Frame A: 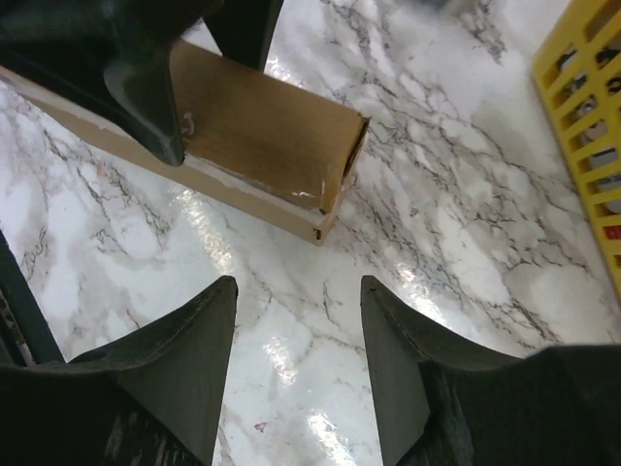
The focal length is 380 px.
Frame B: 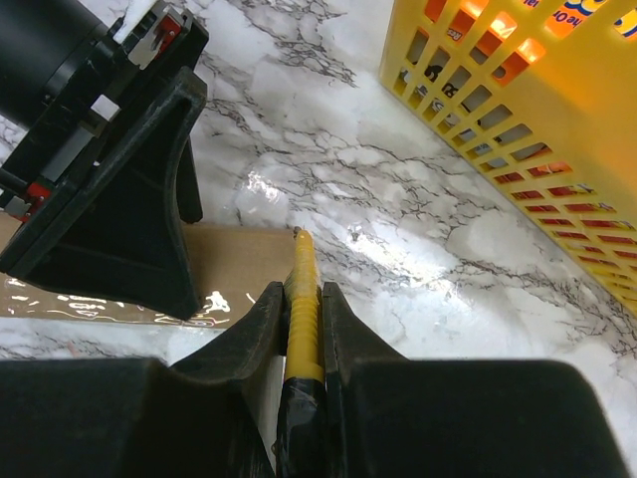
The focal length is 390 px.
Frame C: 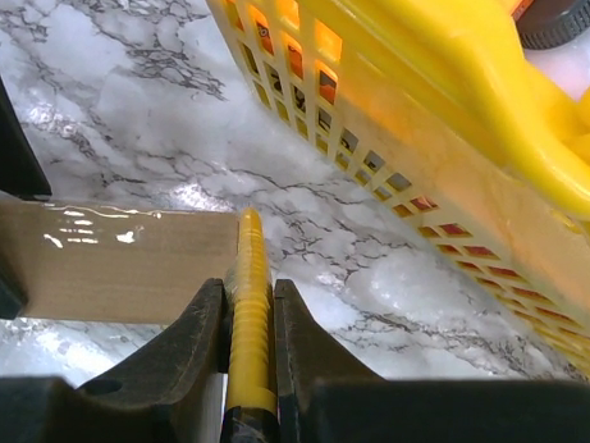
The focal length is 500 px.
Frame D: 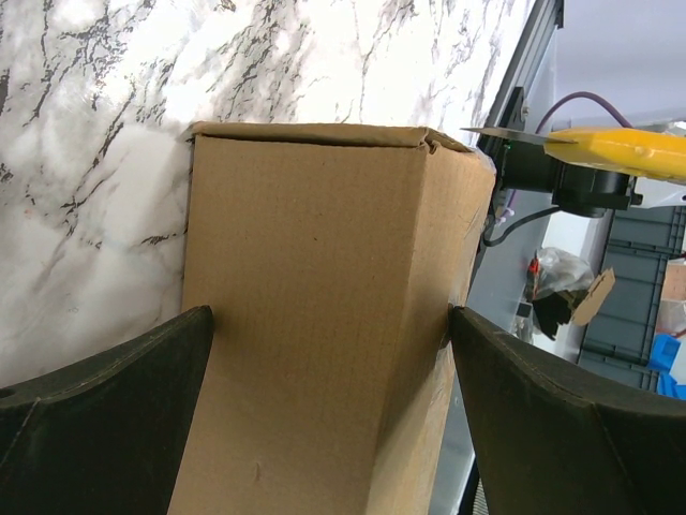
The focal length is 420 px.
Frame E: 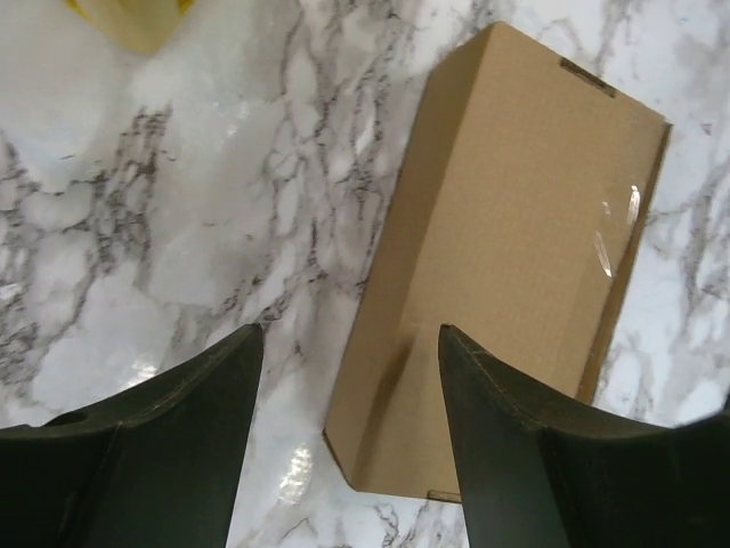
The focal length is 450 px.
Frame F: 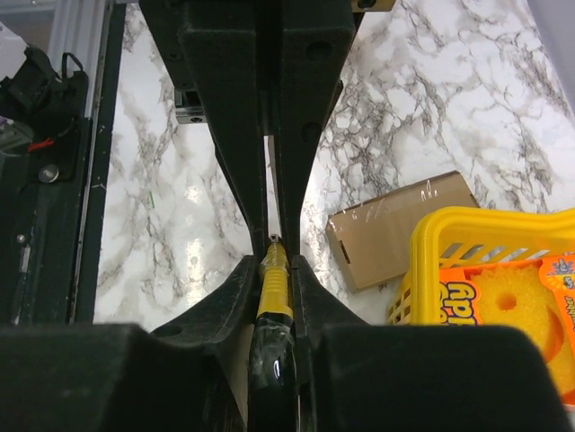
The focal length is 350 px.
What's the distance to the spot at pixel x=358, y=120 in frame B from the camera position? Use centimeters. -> Around 30.7 cm.
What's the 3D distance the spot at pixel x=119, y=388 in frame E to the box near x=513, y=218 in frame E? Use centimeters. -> 17.3 cm
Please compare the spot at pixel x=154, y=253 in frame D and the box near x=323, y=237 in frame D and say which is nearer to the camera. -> Going with the box near x=323, y=237 in frame D.
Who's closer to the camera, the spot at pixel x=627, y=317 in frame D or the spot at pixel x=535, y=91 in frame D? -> Should be the spot at pixel x=535, y=91 in frame D.
